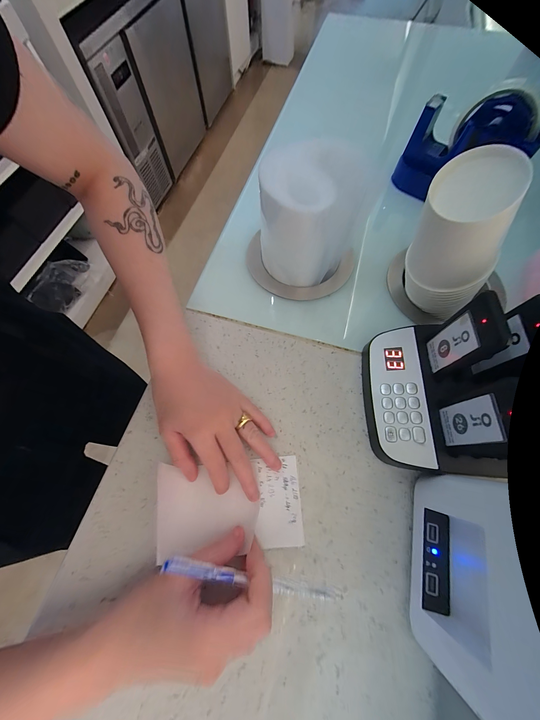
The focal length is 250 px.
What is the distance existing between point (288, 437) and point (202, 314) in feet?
0.619

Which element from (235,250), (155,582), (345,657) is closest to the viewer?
(155,582)

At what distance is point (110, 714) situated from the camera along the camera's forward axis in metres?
0.194

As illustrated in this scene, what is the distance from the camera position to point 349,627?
215 mm

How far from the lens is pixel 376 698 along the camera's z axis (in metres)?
0.200

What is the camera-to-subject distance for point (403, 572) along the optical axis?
8.90 inches

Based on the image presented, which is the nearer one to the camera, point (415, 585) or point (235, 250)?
point (415, 585)

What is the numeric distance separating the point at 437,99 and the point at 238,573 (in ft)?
1.920

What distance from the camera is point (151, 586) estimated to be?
185 mm

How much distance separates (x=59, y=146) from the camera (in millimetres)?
207

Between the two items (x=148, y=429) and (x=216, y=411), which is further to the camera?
(x=148, y=429)

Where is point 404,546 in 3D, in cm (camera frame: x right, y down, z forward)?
(12.6, 17.5, 23.3)

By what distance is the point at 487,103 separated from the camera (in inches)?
11.59

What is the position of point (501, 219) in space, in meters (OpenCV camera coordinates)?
(0.155, -0.094, 0.167)

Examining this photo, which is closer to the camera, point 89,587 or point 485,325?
point 485,325

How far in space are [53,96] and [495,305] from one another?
37.1cm

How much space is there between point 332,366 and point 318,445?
0.304 ft

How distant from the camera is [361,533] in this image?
0.240m

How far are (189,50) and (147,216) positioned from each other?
2.172m

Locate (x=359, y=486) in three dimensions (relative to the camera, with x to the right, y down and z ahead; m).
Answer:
(0.091, 0.129, 0.253)

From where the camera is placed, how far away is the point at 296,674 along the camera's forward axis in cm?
20.1

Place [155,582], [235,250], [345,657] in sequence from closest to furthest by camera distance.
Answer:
[155,582] < [345,657] < [235,250]

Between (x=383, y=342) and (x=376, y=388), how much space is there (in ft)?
0.180
